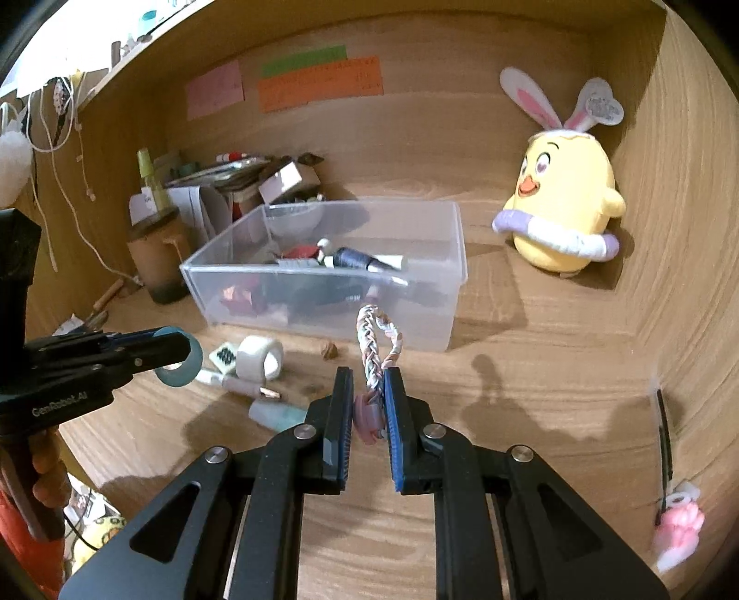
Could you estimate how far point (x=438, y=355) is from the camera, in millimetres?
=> It's about 227 mm away.
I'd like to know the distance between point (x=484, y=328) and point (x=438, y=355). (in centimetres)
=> Roughly 5.6 cm in a straight line.
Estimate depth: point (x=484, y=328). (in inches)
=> 9.7 in or so.
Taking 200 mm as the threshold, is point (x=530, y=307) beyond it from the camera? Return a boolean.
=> True
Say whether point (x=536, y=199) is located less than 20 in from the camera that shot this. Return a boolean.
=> True
